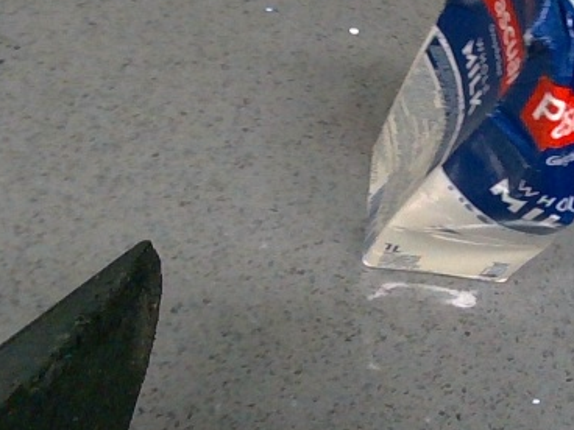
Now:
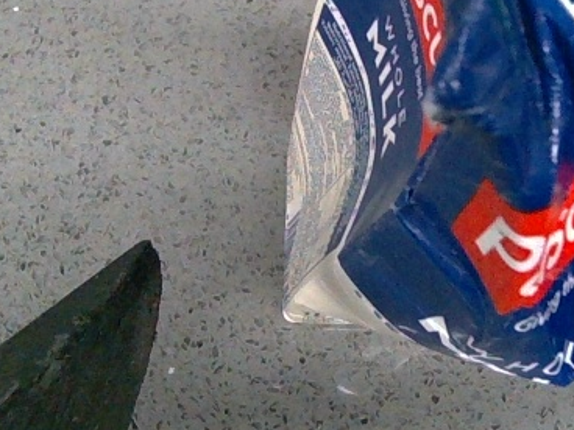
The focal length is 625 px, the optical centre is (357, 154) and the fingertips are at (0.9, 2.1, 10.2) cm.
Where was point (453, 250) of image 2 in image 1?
[519, 129]
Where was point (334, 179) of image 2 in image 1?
[424, 147]
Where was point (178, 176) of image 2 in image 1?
[293, 158]
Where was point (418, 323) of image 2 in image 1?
[489, 190]
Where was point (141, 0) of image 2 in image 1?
[274, 37]
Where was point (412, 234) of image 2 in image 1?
[498, 127]
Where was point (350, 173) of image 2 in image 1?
[440, 136]
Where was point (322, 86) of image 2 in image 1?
[420, 90]
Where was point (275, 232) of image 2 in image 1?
[360, 205]
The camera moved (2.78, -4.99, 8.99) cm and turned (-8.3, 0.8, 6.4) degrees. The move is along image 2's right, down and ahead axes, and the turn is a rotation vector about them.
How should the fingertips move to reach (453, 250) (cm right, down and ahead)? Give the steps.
Match in image 1: (519, 129)
Lens distortion: small
Without the rotation = (519, 129) rotated by (8.3, -0.8, -6.4) degrees = (504, 20)
Disparity in y = 20 - 250 = -230 px
Pixels from centre = 20 - 154 = -134 px
Depth = (focal length * move down - pixels from centre * move ahead) / disparity = (625 * (-4.99) - (-134) * 8.99) / (-230) = (-3118.75 - (-1204.66)) / (-230) = -1914.09 / (-230) = 8.3 cm
Right of the camera = (x - centre x) * depth / focal length = (453 - 357) * 8.3 / 625 = 1.3 cm
Down from the camera = (y - centre y) * depth / focal length = (250 - 154) * 8.3 / 625 = 1.3 cm
Offset = (right, down, depth) - fingertips = (1.3, 1.3, 8.3) - (0.9, 2.1, 10.2) = (0.4, -0.8, -1.9) cm
Between the fingers? maybe
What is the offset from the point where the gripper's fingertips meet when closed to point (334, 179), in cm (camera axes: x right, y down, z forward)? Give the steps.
Match in image 1: (424, 147)
Lens distortion: small
Without the rotation = (424, 147) rotated by (8.3, -0.8, -6.4) degrees = (410, 49)
Disparity in y = 49 - 179 = -130 px
Pixels from centre = 49 - 154 = -105 px
Depth = (focal length * move down - pixels from centre * move ahead) / disparity = (625 * (-4.99) - (-105) * 8.99) / (-130) = (-3118.75 - (-943.95)) / (-130) = -2174.8 / (-130) = 16.7 cm
Right of the camera = (x - centre x) * depth / focal length = (334 - 357) * 16.7 / 625 = -0.6 cm
Down from the camera = (y - centre y) * depth / focal length = (179 - 154) * 16.7 / 625 = 0.7 cm
Offset = (right, down, depth) - fingertips = (-0.6, 0.7, 16.7) - (0.9, 2.1, 10.2) = (-1.5, -1.4, 6.5) cm
Between the fingers? no
